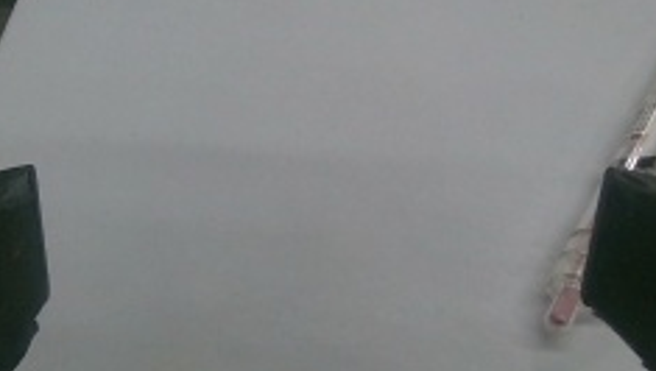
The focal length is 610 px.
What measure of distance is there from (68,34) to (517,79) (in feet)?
0.482

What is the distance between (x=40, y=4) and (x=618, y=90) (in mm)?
194

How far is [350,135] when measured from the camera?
17.9 cm

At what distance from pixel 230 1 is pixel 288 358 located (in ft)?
0.428

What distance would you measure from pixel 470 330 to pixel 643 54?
13.5cm

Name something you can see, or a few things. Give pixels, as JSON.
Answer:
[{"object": "clear pen", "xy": [637, 149]}]

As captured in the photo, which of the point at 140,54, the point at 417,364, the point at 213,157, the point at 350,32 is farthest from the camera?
the point at 350,32

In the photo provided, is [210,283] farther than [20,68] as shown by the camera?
No

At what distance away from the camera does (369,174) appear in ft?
0.559

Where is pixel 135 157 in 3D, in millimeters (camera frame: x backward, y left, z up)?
(-161, 53, 8)

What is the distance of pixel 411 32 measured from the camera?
0.213m

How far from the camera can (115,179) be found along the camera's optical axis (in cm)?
15.5

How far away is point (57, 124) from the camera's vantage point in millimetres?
163

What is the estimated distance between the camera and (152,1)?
8.01 inches

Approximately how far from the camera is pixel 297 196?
0.162 m

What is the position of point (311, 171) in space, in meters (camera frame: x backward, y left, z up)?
(-0.168, 0.005, 0.004)

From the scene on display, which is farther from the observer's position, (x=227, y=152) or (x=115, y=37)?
(x=115, y=37)

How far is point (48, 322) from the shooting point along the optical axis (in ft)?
0.422
